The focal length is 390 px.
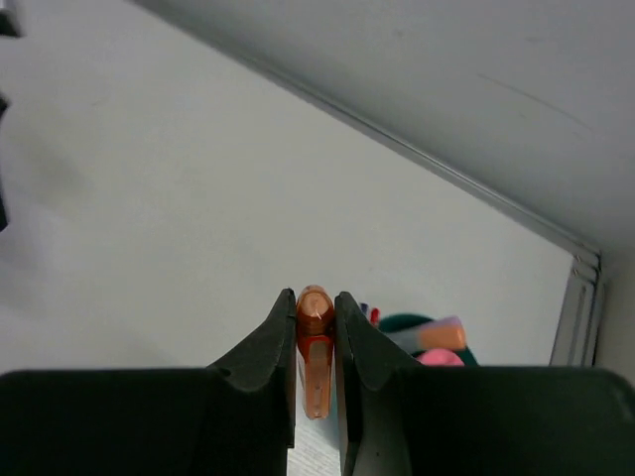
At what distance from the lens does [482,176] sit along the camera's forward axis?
0.683 m

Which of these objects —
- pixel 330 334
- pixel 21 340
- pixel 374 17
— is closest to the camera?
pixel 330 334

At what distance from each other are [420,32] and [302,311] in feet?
1.857

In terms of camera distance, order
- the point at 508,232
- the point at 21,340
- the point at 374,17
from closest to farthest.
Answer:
the point at 21,340, the point at 374,17, the point at 508,232

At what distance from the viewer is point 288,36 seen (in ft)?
2.201

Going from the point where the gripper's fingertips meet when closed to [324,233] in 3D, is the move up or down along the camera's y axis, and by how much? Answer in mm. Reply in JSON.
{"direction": "up", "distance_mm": 34}

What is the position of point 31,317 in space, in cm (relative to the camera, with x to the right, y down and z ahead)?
(-32.2, 8.2, 42.3)

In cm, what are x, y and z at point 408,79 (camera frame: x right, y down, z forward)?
(13.4, -26.2, 62.4)

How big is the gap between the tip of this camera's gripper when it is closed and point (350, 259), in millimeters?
389

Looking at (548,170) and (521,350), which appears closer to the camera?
(521,350)

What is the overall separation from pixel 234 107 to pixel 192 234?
0.774 ft

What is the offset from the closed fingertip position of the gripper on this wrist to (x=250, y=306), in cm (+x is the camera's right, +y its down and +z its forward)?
(-8.8, 5.7, 32.9)

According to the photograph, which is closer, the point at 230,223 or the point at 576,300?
the point at 230,223

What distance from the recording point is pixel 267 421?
0.167 feet

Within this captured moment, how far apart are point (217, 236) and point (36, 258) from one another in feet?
0.684

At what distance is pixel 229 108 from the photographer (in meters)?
0.617

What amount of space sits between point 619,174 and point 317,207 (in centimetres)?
44.8

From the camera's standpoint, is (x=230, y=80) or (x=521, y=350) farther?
(x=230, y=80)

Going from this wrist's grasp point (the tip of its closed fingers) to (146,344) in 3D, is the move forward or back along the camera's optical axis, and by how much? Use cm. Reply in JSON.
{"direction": "forward", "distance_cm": 28.5}

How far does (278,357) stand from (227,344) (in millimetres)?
392

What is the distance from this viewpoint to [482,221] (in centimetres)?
61.7

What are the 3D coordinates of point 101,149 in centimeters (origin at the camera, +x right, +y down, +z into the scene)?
(-31.0, -13.0, 53.7)

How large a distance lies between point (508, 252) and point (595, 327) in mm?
175

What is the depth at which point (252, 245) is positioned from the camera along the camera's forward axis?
51.6 cm

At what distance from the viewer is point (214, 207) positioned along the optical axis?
1.741 ft

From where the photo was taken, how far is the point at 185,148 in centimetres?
56.6

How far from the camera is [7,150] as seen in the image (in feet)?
1.666
